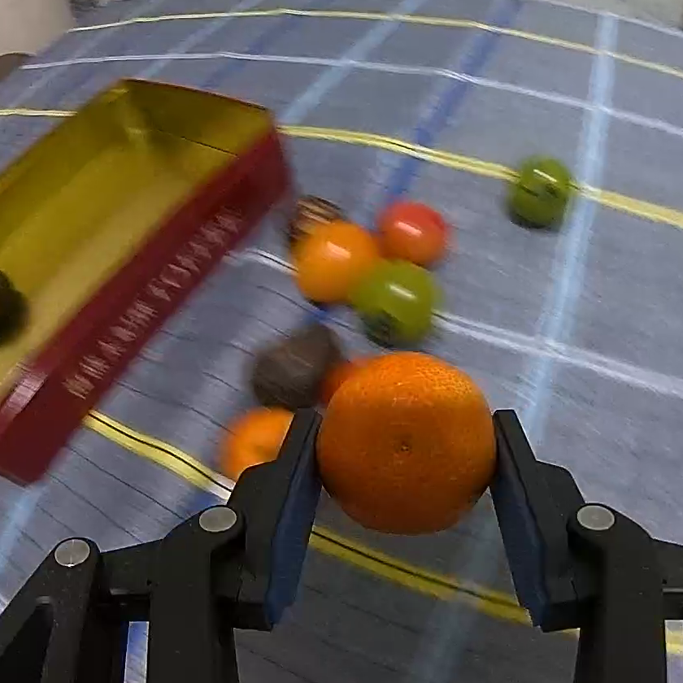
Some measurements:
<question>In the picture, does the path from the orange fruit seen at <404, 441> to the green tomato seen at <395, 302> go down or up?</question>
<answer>up</answer>
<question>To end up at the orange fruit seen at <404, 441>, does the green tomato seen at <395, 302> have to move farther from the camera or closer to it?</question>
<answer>closer</answer>
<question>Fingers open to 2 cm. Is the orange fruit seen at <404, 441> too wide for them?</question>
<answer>yes</answer>
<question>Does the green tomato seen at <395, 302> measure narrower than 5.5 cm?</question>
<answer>yes</answer>
